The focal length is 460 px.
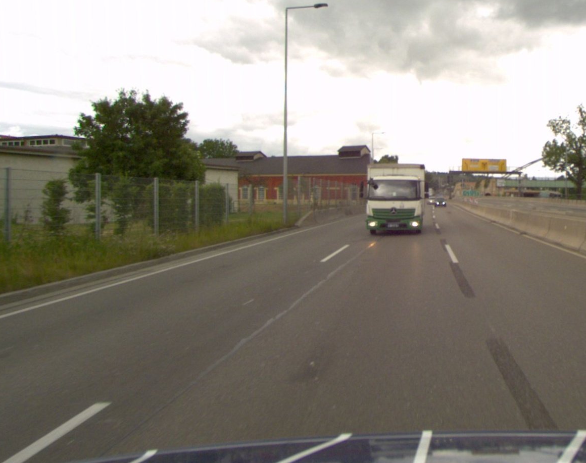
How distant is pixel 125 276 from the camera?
11.5 meters

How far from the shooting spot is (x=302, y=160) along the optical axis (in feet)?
266

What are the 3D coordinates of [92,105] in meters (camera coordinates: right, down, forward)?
(-10.24, -7.00, 29.03)

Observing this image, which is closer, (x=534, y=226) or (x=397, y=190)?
(x=534, y=226)

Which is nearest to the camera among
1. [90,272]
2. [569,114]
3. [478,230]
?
[90,272]

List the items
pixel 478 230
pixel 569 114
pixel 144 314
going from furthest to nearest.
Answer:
pixel 569 114, pixel 478 230, pixel 144 314

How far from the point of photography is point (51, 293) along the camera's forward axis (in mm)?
9615

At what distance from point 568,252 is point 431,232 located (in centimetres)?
958

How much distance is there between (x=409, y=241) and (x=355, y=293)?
889 centimetres

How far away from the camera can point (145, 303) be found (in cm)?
876

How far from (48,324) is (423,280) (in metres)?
5.95

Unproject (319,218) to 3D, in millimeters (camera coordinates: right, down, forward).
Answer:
(1978, -811, 30147)

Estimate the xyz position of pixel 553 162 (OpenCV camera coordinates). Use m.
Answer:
(41.43, -10.78, 65.06)

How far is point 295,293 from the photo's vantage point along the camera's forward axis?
8.77 m

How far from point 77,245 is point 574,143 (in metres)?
71.0

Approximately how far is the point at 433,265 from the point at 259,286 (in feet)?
12.4

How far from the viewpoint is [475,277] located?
8.47 m

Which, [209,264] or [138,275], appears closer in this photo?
[138,275]

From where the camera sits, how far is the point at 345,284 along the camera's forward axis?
9272mm

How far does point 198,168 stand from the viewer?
103ft

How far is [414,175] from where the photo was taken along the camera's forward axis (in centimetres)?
1947

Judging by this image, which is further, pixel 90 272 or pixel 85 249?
pixel 85 249

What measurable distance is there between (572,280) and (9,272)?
10.1 m
